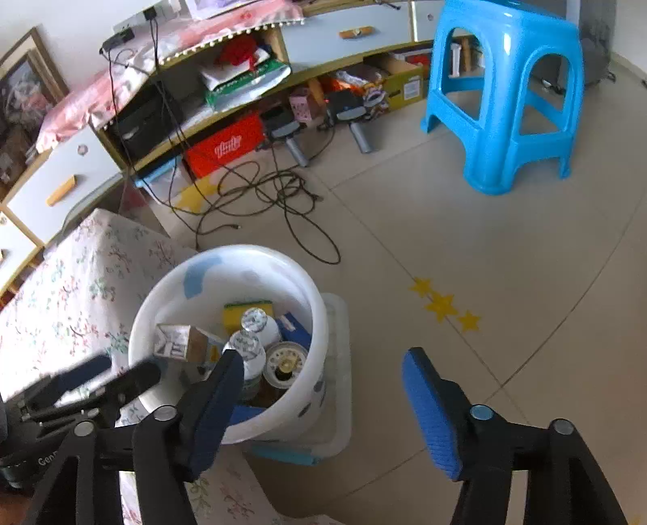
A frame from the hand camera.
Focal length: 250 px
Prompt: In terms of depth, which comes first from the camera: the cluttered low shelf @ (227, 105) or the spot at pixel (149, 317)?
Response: Going with the spot at pixel (149, 317).

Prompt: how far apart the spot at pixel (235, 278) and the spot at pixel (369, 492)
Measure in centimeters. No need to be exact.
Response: ~39 cm

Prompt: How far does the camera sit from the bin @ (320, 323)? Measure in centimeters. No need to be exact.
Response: I'd say 20 cm.

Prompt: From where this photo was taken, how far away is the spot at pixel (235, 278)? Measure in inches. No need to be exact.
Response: 11 in.

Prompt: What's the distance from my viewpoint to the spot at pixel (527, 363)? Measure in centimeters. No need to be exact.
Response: 37 cm from the camera.

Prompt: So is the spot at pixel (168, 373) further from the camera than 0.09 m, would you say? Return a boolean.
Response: True

